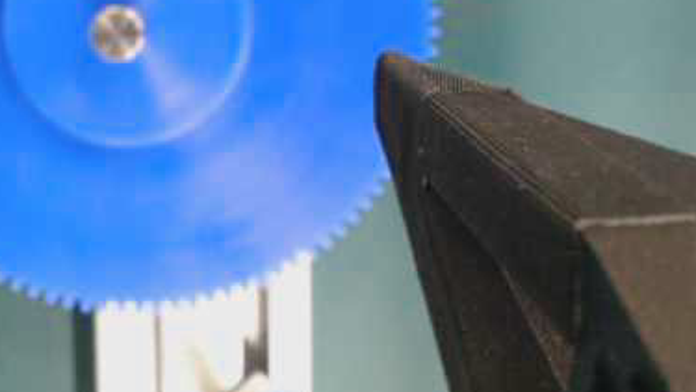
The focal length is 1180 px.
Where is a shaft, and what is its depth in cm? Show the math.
Location: (119, 34)
Opposite edges: (116, 6), (116, 62)
Size in the image = 62 - 6 = 56 px
Actual size: about 1.2 cm
Depth = focal length * actual size / size in the image = 1180 * 1.2 / 56 = 25.3 cm
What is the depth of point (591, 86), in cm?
33.4
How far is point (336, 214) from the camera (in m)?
0.294
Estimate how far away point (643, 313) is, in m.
0.081
